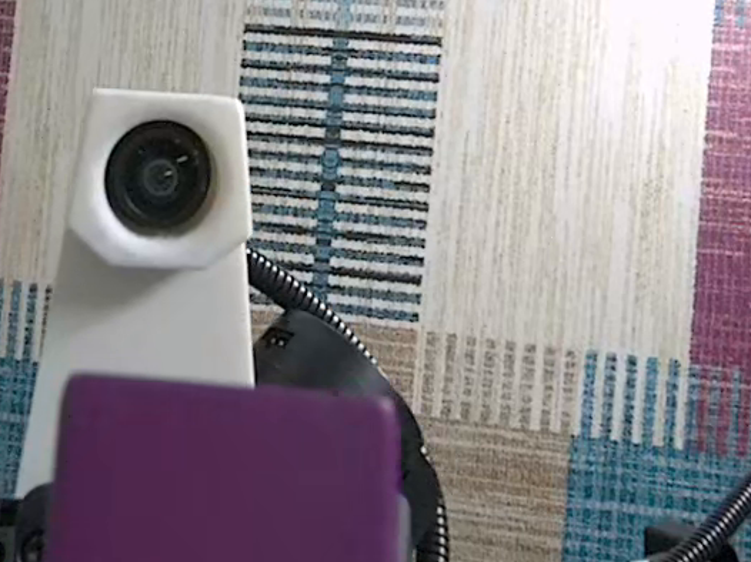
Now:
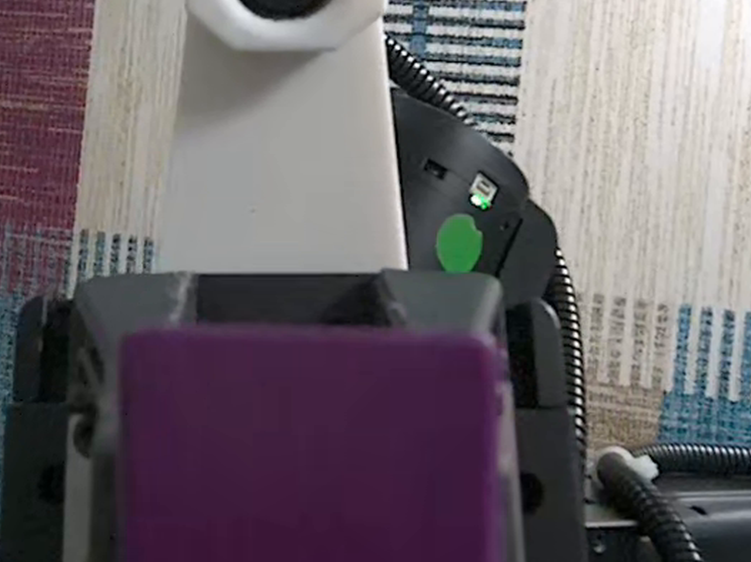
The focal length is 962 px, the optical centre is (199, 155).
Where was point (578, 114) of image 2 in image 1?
[491, 166]
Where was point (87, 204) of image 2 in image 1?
[3, 253]
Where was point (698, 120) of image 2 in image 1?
[602, 172]
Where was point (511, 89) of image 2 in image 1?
[427, 140]
